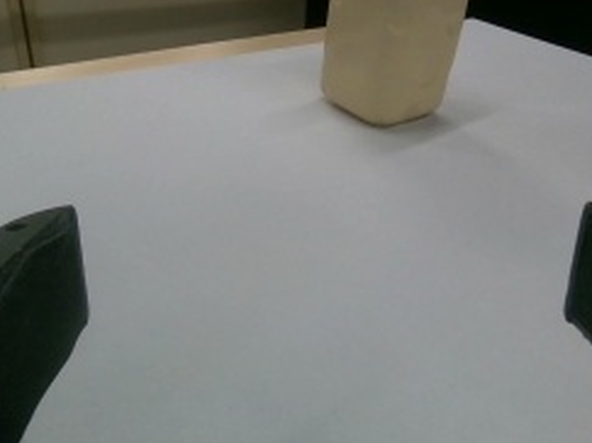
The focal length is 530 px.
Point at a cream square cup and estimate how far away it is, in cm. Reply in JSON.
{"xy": [395, 15], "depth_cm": 35.6}
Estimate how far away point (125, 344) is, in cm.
21.6
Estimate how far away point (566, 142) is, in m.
0.411
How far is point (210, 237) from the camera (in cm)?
27.9
